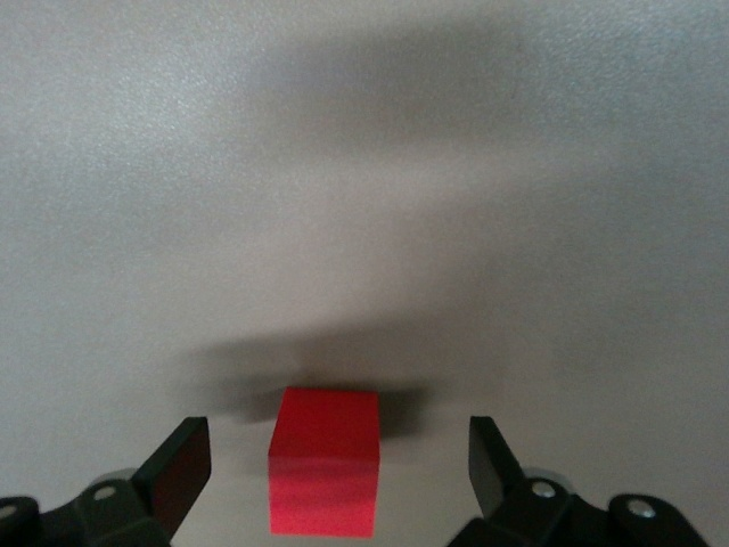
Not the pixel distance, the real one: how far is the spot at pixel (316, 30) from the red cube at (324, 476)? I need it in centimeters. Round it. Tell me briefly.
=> Looks like 13 cm.
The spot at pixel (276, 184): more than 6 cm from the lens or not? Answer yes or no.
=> Yes
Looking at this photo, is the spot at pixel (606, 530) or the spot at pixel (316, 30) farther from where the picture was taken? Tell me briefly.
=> The spot at pixel (316, 30) is farther.
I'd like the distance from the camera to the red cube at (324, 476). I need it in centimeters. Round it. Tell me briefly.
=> The red cube at (324, 476) sits about 13 cm away.
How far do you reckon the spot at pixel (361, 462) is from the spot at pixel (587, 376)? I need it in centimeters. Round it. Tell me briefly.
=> Roughly 8 cm in a straight line.
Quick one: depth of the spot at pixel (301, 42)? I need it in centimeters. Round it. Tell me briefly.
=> Close to 12 cm.
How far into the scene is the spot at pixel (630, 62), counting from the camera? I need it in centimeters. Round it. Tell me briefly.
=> Roughly 12 cm.
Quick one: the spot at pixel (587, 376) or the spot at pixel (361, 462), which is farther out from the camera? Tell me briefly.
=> The spot at pixel (587, 376) is the more distant one.
